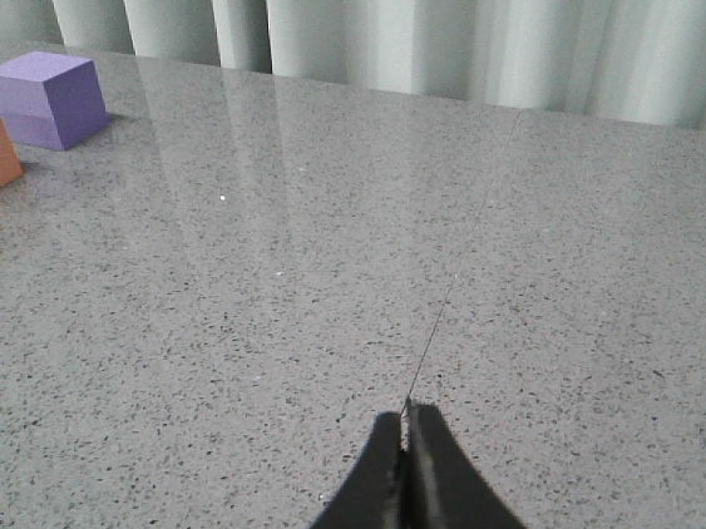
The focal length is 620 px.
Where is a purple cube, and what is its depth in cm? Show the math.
Pixel: (52, 100)
Edge pixels: (54, 54), (54, 148)
Apparent size = 148 - 54 = 94 px
Actual size: about 8.2 cm
Depth = focal length * actual size / apparent size = 620 * 8.2 / 94 = 54.1 cm
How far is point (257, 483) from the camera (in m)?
0.27
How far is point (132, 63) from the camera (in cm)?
70.7
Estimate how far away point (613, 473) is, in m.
0.28
